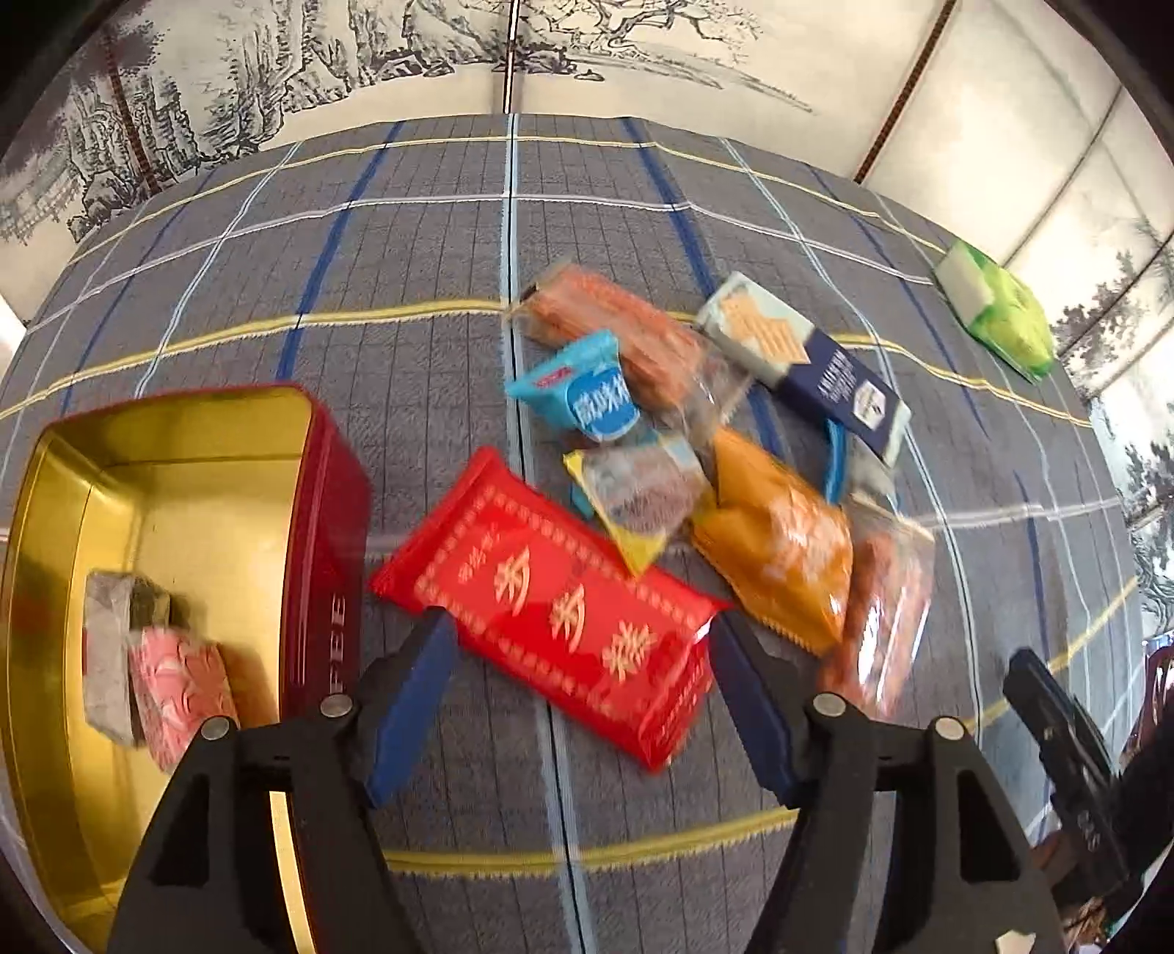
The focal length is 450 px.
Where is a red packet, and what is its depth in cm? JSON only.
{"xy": [540, 594], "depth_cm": 13.2}
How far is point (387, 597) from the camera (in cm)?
13.0
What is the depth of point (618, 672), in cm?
12.6
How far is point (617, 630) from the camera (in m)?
0.130
